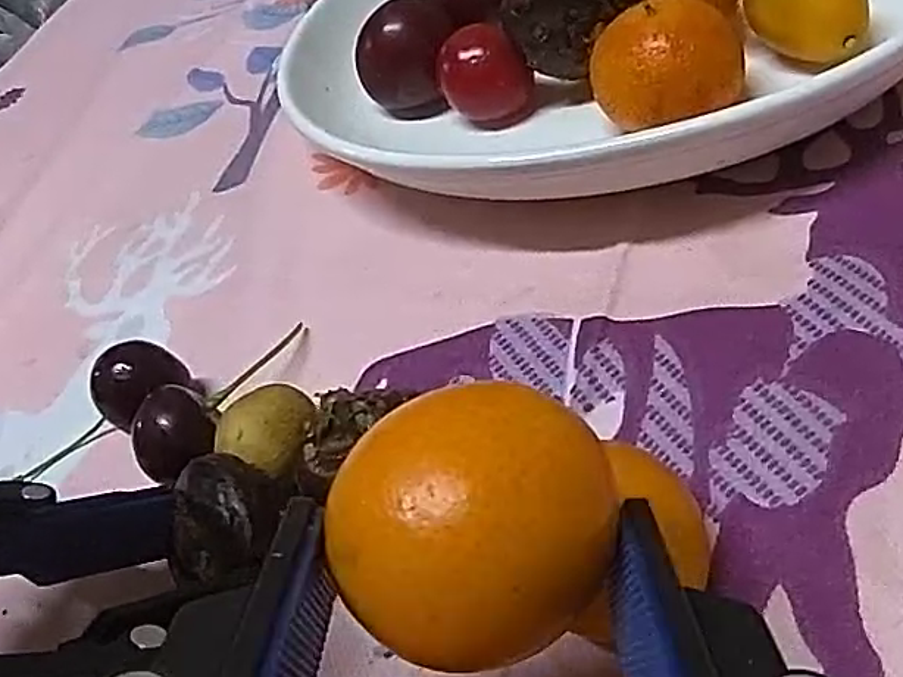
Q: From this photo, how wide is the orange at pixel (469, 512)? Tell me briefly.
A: 3.8 cm, roughly.
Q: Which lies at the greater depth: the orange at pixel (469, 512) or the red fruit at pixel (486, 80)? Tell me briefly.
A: Looks like the red fruit.
